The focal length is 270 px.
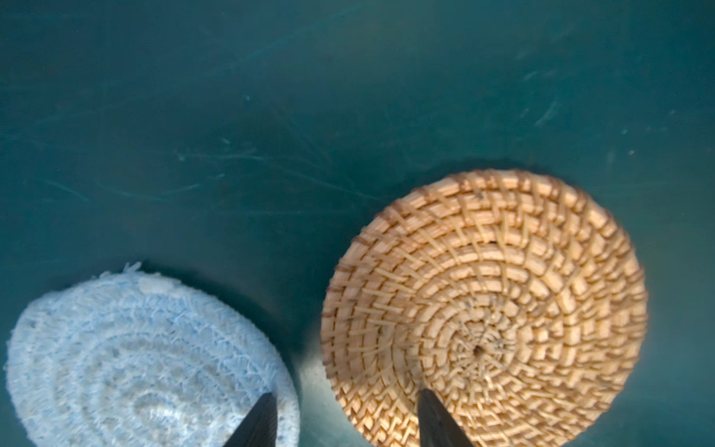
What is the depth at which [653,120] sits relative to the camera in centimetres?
8.2

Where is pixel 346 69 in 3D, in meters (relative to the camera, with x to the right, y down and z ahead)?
(-0.004, -0.040, 0.079)

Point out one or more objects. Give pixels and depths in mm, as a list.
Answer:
- grey-white coaster [134, 370]: 89 mm
- rattan coaster [486, 317]: 85 mm

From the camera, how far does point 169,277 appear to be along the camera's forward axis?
3.49 inches

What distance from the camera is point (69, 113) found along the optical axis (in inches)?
3.15

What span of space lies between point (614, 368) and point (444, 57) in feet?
0.344

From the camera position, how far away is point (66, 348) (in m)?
0.088

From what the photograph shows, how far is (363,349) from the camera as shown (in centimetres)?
8.6

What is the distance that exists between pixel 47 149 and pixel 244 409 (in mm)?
103

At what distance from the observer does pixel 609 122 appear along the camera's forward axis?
0.082m

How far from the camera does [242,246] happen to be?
8.7 centimetres

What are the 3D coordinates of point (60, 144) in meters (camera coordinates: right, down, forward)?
(-0.092, -0.023, 0.081)

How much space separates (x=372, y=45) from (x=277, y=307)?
0.081 meters

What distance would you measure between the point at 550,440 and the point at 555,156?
0.090 m

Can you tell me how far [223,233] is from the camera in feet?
0.283
